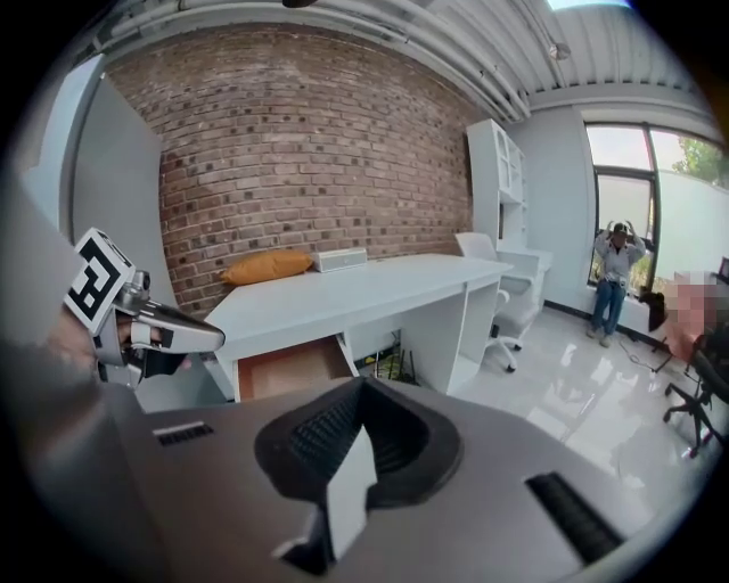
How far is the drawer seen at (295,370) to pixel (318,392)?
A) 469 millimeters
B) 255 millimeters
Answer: A)
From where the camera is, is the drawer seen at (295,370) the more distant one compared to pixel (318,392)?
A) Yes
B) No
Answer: A)
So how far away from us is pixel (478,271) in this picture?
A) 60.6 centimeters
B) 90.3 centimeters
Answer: A)
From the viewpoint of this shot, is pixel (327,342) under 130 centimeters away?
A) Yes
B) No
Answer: A)
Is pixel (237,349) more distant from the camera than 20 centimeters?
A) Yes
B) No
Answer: A)
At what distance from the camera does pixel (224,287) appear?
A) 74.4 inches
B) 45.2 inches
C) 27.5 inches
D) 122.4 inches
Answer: C)
